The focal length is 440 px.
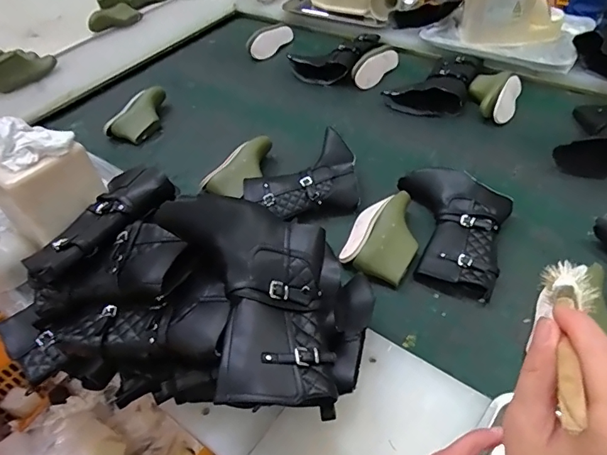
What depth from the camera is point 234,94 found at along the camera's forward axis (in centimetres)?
122.5

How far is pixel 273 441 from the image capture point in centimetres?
54.7

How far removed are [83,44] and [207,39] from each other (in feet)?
1.246

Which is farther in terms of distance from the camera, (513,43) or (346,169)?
(513,43)

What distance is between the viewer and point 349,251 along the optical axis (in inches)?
30.45

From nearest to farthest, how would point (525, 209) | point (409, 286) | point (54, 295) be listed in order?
point (54, 295) < point (409, 286) < point (525, 209)

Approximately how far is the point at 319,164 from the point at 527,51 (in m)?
0.642

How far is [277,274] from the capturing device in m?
0.522

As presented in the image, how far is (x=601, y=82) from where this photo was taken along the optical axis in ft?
3.348

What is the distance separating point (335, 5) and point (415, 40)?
299 mm

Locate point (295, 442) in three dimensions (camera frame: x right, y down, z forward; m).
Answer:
(-0.010, 0.267, 0.549)

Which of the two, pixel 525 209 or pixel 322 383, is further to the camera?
pixel 525 209

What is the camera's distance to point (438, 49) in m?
1.220

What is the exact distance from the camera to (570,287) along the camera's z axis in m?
0.269

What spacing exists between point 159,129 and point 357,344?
0.811 metres

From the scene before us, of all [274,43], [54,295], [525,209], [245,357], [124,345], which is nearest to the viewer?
[245,357]

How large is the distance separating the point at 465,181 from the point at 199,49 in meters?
1.013

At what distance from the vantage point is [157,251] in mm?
557

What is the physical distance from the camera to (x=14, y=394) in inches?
39.87

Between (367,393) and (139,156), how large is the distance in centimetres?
82.4

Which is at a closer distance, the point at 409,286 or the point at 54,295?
the point at 54,295

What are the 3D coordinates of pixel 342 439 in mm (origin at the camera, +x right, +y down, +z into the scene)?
(48, 264, 552)

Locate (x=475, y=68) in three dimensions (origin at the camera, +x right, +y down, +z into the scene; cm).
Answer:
(44.0, -40.8, 113.5)
